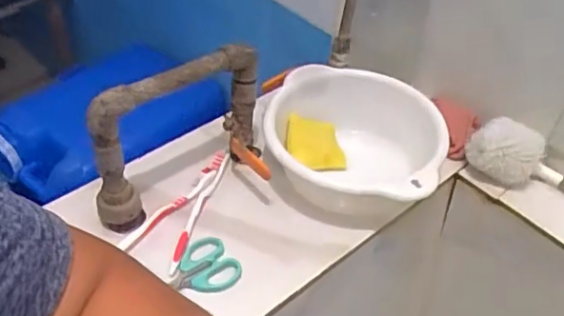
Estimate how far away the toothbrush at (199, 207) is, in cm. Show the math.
Opposite edges: (227, 152), (168, 272)
Real size across the view ≈ 15.4 cm
Size in the image = √((227 − 168)² + (272 − 152)²) = 134 px
Focal length ≈ 590 px
Depth = focal length × real size ÷ size in the image = 590 × 15.4 ÷ 134 = 67.8 cm
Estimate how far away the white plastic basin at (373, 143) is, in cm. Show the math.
Opposite edges: (265, 139), (448, 139)
Real size across the view ≈ 22.2 cm
Size in the image = 448 − 265 = 183 px
Depth = focal length × real size ÷ size in the image = 590 × 22.2 ÷ 183 = 71.6 cm
